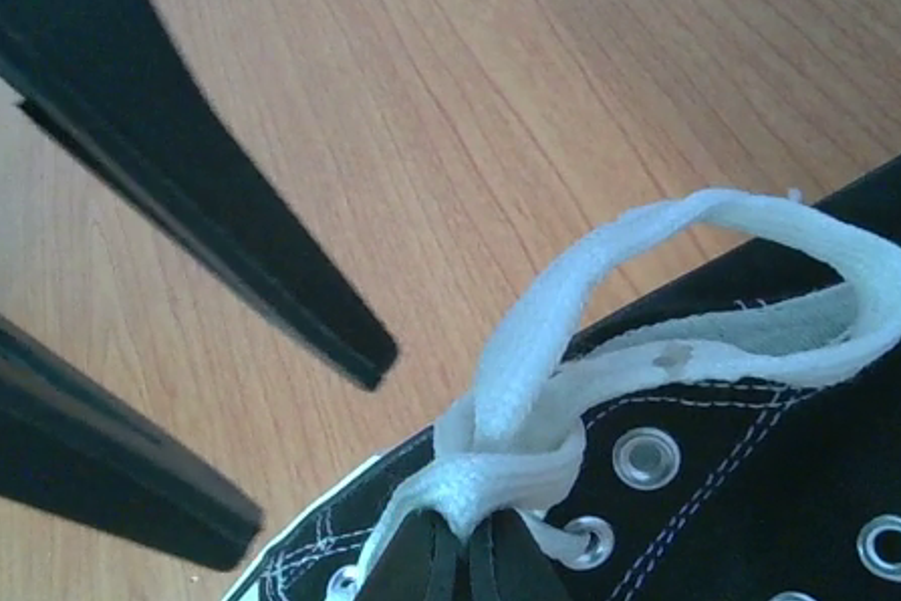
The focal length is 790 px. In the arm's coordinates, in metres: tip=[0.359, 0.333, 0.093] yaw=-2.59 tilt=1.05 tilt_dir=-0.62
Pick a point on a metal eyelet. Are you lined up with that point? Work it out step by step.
Metal eyelet: at (646, 452)
Where the gripper would land if lowered vertically: (599, 579)
Gap right in the picture ≈ 0.014 m
Gap up in the picture ≈ 0.016 m
Picture right, in the arm's axes = (cos(yaw), sin(yaw)) = (cos(-2.59), sin(-2.59)) = (-0.852, -0.524)
Picture up, in the arm's axes = (-sin(yaw), cos(yaw)) = (0.524, -0.852)
Move = gap right × picture right + gap up × picture up = 0.014 × (-0.852, -0.524) + 0.016 × (0.524, -0.852) = (-0.004, -0.021) m
New position = tip + move = (0.359, 0.333) + (-0.004, -0.021) = (0.355, 0.312) m
Length of the move = √((-0.004)² + (-0.021)²) = 0.021 m
Lined up (within 0.02 m)? 0.021 ≥ 0.02, so no
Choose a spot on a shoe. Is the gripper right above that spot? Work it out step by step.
Shoe: at (825, 436)
Where the gripper would land if lowered vertically: (599, 579)
Gap right in the picture ≈ 0.037 m
Gap up in the picture ≈ 0.018 m
Picture right, in the arm's axes = (cos(yaw), sin(yaw)) = (cos(-2.59), sin(-2.59)) = (-0.852, -0.524)
Picture up, in the arm's axes = (-sin(yaw), cos(yaw)) = (0.524, -0.852)
Move = gap right × picture right + gap up × picture up = 0.037 × (-0.852, -0.524) + 0.018 × (0.524, -0.852) = (-0.022, -0.035) m
New position = tip + move = (0.359, 0.333) + (-0.022, -0.035) = (0.337, 0.298) m
Length of the move = √((-0.022)² + (-0.035)²) = 0.041 m
Lined up (within 0.02 m)? 0.041 ≥ 0.02, so no
